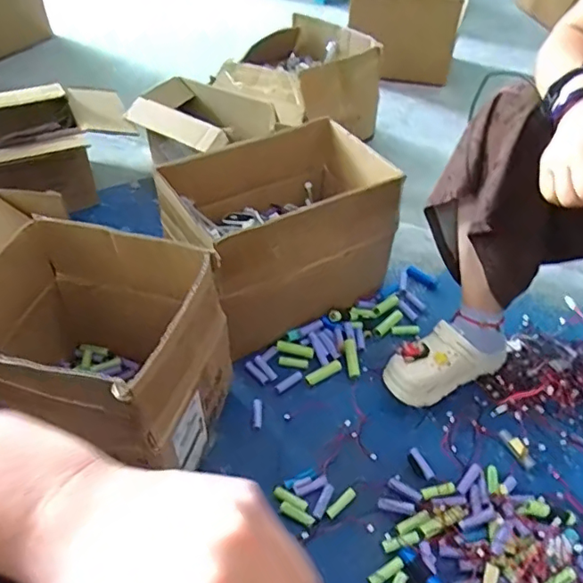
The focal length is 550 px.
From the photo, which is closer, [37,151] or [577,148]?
[577,148]

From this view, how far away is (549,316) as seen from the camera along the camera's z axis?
1026mm

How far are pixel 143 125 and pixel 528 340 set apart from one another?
92.1 cm

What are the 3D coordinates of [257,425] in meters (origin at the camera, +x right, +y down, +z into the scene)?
(-0.054, 0.210, 0.855)

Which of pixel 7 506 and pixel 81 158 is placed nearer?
pixel 7 506

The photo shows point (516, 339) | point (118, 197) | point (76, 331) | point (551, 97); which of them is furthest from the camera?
point (118, 197)

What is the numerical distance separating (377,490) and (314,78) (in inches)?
35.68

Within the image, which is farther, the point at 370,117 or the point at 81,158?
the point at 370,117

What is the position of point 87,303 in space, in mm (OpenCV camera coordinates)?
(-316, 19, 848)

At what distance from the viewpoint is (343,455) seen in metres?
0.814

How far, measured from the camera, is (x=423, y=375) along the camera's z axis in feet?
2.809

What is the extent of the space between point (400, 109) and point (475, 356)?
1.023 meters

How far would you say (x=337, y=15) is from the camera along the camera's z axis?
230.9 cm

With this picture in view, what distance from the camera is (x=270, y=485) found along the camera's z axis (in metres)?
0.781

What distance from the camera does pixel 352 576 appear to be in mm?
702

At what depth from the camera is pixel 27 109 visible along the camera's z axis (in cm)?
117.1

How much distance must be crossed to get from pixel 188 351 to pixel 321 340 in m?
0.366

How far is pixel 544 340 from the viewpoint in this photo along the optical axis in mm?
994

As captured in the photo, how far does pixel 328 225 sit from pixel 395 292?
272mm

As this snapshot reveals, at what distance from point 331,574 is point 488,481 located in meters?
0.264

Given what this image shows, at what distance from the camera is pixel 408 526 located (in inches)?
29.39

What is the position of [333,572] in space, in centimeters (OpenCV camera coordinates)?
(5.5, 36.4, 70.7)

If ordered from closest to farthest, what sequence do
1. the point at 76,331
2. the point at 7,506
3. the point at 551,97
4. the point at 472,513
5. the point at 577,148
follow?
1. the point at 7,506
2. the point at 577,148
3. the point at 551,97
4. the point at 472,513
5. the point at 76,331
